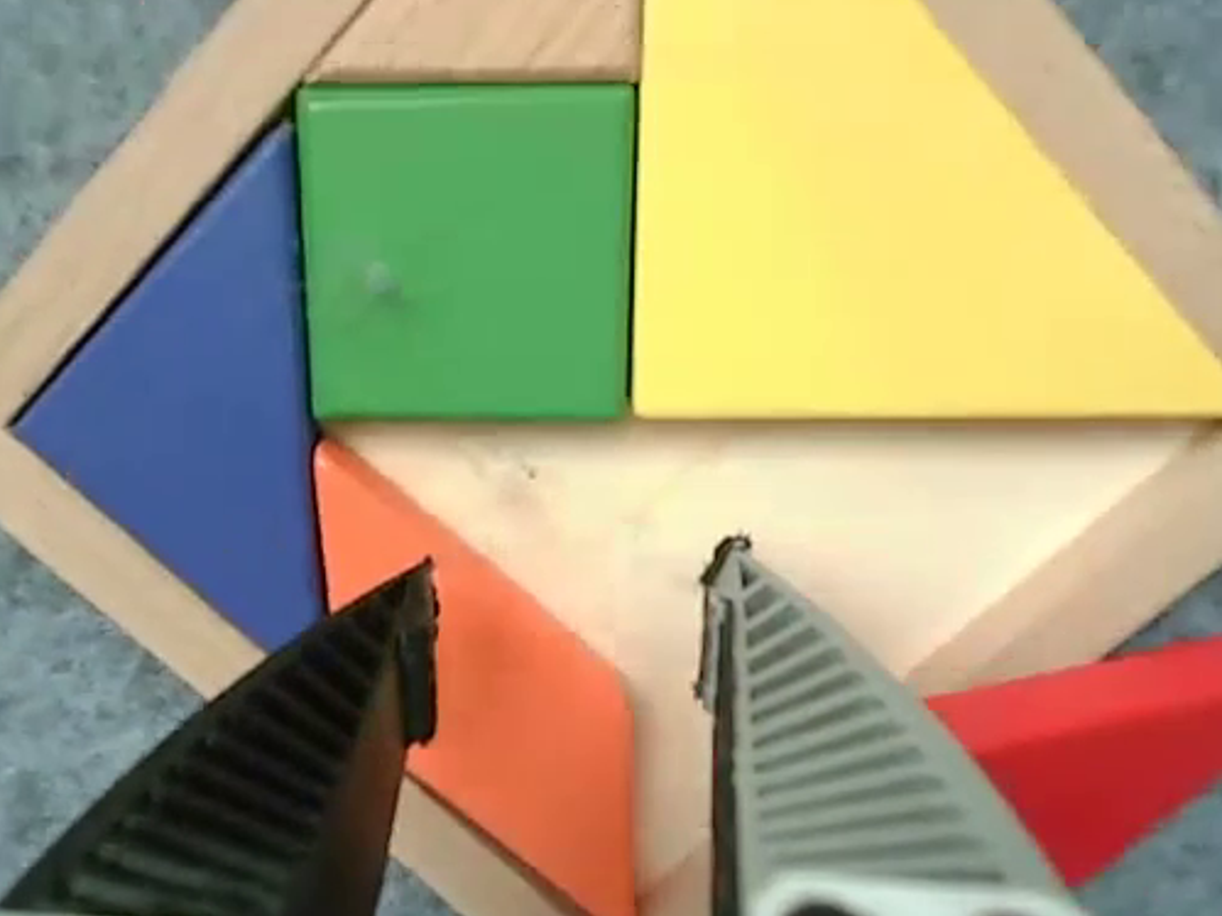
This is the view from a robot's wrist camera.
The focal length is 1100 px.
The width of the green square is 1.4 inches.
In this image, the depth of the yellow triangle is roughly 4.5 inches.
